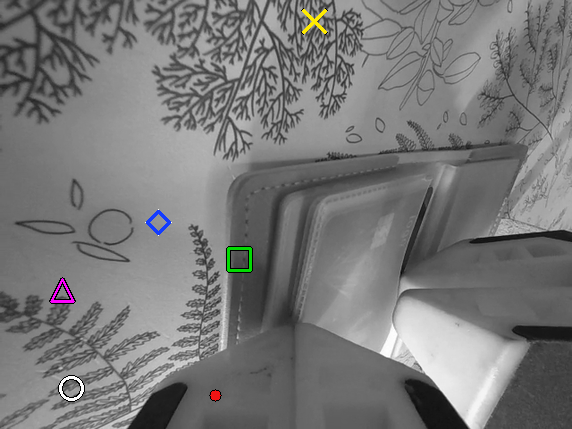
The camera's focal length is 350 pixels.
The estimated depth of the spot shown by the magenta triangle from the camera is 6.1 cm.
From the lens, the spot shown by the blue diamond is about 6.7 cm away.
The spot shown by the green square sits 8.1 cm from the camera.
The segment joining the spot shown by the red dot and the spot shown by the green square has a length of 2.9 cm.
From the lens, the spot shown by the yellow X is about 7.0 cm away.
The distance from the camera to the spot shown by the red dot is 6.1 cm.
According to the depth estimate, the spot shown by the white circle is 7.1 cm from the camera.
